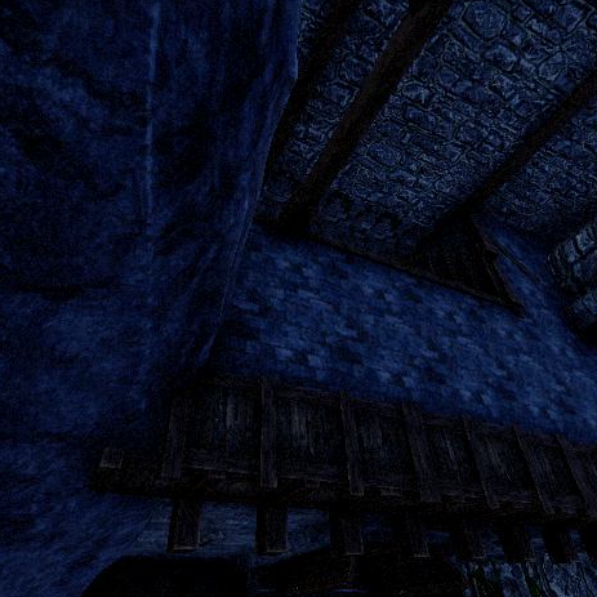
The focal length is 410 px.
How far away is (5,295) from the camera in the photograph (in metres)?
2.52

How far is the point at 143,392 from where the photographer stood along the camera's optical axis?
365cm

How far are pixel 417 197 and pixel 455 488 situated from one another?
715 cm

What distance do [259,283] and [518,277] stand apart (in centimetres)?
678

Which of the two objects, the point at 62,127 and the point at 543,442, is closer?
the point at 62,127

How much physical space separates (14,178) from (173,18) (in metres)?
1.20

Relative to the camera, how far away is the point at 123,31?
2.03 m

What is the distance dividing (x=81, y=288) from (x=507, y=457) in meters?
5.81

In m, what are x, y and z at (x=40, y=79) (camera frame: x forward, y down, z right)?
(1.96, -1.06, -1.25)

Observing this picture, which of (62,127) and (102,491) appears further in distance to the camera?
(102,491)

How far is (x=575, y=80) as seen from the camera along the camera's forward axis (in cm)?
810

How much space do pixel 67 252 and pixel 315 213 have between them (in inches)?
158

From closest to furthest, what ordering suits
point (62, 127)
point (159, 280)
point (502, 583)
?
1. point (62, 127)
2. point (159, 280)
3. point (502, 583)

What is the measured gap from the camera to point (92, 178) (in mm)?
2357

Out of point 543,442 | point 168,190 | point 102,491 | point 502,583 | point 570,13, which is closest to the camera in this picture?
point 168,190

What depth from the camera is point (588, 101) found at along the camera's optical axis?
329 inches

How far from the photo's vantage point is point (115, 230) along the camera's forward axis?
2.62 m

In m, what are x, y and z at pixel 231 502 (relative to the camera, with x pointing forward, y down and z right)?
(4.76, 2.30, -0.77)

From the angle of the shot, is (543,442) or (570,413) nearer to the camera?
(543,442)

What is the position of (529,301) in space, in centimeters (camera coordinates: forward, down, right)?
(900, 4, 501)

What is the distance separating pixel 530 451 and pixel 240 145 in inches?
230

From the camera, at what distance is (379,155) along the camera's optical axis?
364 inches

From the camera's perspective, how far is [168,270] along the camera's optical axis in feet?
10.2
